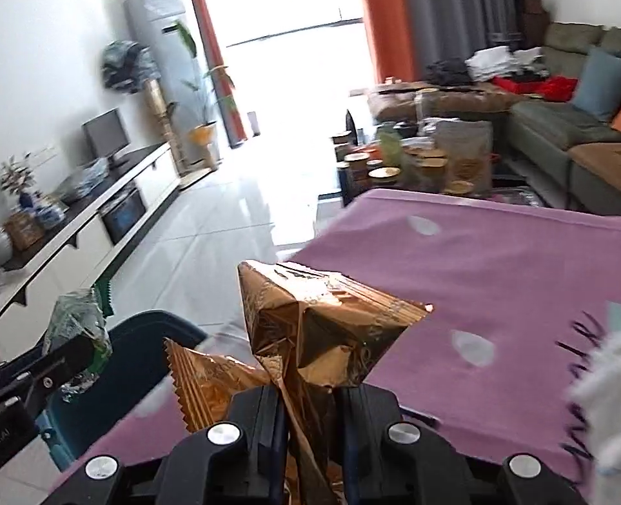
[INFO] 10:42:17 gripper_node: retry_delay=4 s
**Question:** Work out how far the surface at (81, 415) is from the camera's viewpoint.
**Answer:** 1.2 ft

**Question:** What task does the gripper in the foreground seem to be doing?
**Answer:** clearing up rubbish

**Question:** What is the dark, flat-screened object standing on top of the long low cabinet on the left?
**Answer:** a monitor or small TV

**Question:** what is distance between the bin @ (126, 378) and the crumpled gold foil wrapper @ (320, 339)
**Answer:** 1.4 ft

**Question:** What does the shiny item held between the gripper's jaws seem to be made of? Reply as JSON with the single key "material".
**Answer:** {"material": "foil"}

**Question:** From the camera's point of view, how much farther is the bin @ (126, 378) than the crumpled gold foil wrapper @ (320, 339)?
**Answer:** 1.1 ft

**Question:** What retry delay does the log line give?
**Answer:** The retry delay is 4 s.

